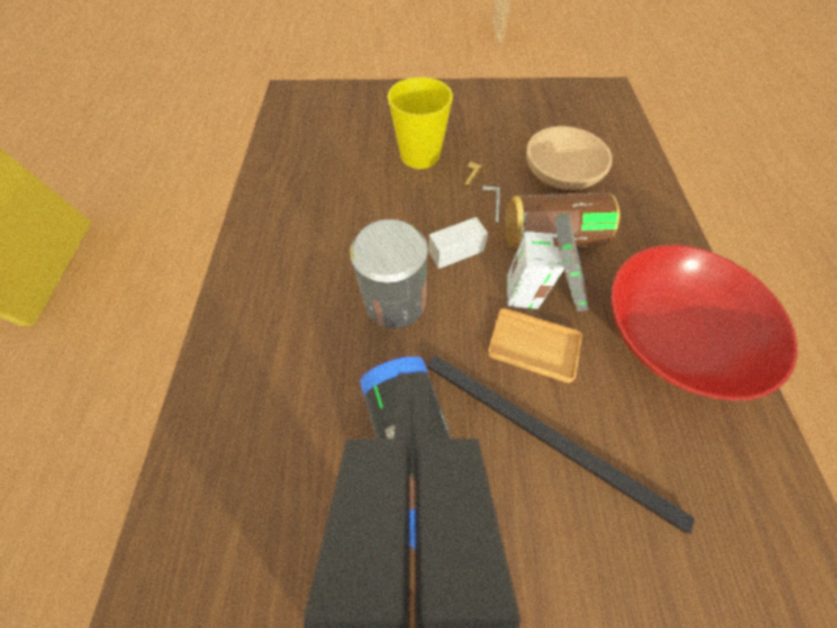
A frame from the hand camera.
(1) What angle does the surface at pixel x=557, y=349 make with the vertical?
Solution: 90 deg.
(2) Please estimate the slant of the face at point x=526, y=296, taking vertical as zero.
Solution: 0 deg.
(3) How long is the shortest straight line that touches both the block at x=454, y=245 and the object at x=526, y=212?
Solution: 32 millimetres.
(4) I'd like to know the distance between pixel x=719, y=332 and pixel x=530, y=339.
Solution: 217 millimetres.
